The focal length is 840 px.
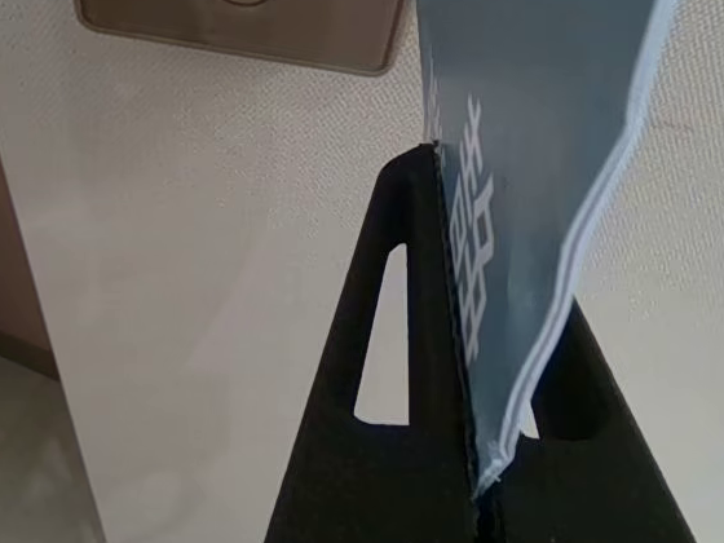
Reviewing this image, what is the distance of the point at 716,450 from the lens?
331mm

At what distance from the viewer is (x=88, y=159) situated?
25.0 cm

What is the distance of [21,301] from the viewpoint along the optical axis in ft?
3.02

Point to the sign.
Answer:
(553,13)

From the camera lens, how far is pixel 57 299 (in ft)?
1.04

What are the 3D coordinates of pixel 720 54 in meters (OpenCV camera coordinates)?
(0.079, -0.048, 0.181)

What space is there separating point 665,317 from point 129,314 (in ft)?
0.64

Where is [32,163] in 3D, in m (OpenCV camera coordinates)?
(-0.102, -0.033, 0.254)

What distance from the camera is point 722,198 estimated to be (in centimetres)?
21.8

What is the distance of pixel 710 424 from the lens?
315 millimetres

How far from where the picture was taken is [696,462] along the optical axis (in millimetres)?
338

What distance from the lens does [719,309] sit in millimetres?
257
